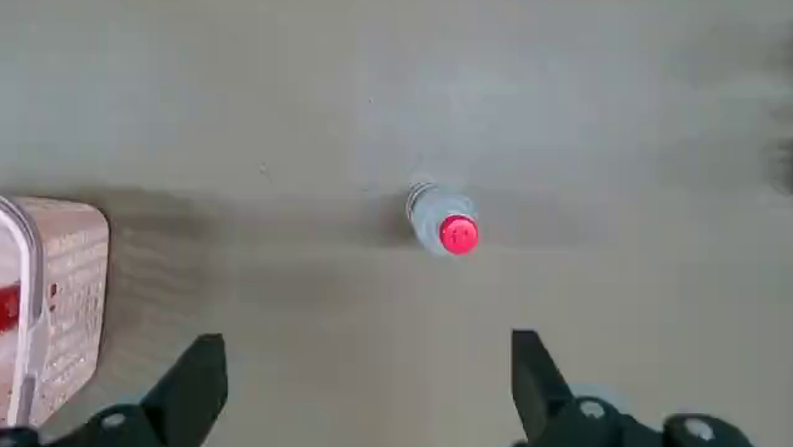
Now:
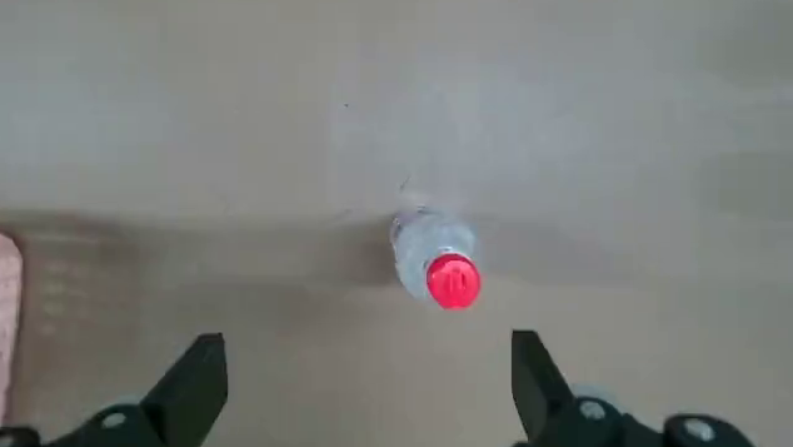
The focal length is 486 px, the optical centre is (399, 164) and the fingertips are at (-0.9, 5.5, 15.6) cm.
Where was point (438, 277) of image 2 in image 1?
[447, 232]
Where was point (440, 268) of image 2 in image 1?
[449, 225]
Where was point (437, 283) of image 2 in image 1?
[447, 236]
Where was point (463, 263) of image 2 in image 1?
[466, 222]
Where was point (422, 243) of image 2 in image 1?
[433, 208]
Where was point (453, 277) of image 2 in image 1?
[458, 232]
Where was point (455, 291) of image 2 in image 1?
[461, 242]
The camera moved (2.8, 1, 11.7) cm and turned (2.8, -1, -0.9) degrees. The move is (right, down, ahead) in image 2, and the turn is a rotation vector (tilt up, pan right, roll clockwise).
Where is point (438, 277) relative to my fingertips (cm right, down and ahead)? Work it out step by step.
Match in image 1: (447, 232)
Lens distortion: small
With the camera's turn undone = (447, 232) rotated by (-2.8, 1, 0.9) degrees = (455, 257)
Shift in y = 257 - 277 = -20 px
Pixels from centre = 257 - 164 = 93 px
Depth = (focal length * move down - pixels from centre * move ahead) / shift = (486 * 1 - 93 * 11.7) / (-20) = (486 - 1088.1) / (-20) = -602.1 / (-20) = 30.1 cm
Right of the camera = (x - centre x) * depth / focal length = (438 - 399) * 30.1 / 486 = 2.4 cm
Down from the camera = (y - centre y) * depth / focal length = (277 - 164) * 30.1 / 486 = 7.0 cm
Offset = (right, down, depth) - fingertips = (2.4, 7.0, 30.1) - (-0.9, 5.5, 15.6) = (3.3, 1.5, 14.5) cm
Would the fingertips close on that exact spot? no
